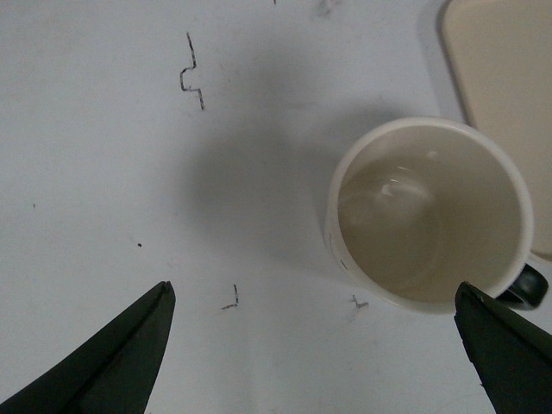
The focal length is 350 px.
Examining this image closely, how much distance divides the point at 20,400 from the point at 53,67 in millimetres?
303

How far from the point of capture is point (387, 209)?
24.9 centimetres

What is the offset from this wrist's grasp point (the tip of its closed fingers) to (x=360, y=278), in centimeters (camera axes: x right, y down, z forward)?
(3.1, 1.0, 6.2)

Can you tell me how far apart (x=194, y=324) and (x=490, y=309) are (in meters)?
0.197

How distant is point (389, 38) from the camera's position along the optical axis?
27.3 cm

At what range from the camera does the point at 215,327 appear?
0.239 meters

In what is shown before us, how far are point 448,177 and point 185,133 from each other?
0.618 ft

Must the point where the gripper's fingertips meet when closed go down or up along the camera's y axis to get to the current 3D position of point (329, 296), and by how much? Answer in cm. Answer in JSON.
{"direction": "down", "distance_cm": 3.7}

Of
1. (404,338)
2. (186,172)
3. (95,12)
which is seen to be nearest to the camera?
(404,338)

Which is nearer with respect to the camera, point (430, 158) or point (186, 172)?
point (430, 158)

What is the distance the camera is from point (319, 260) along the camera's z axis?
0.802 feet

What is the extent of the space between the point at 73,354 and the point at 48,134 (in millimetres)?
259

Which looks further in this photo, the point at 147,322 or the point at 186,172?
the point at 186,172

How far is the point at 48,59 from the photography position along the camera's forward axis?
0.927 ft

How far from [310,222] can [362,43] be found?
15.1cm

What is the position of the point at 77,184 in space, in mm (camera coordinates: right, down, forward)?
(-152, -21, 261)

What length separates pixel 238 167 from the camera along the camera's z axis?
0.849 feet

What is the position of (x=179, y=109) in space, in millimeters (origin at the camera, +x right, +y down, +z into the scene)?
(-75, -81, 270)

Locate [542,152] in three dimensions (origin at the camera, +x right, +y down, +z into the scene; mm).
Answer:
(196, -44, 250)

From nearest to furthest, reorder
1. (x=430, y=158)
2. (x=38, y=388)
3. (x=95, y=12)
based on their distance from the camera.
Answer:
(x=38, y=388)
(x=430, y=158)
(x=95, y=12)

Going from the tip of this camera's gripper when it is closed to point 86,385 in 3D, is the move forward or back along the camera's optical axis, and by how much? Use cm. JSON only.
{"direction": "back", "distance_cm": 3.9}

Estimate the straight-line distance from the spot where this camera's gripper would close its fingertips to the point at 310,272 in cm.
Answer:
14.4

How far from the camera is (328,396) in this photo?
22.8 centimetres

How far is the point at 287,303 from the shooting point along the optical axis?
9.45 inches

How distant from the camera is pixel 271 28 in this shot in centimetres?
28.0

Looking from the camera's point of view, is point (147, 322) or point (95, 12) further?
point (95, 12)

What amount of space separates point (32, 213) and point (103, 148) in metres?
0.071
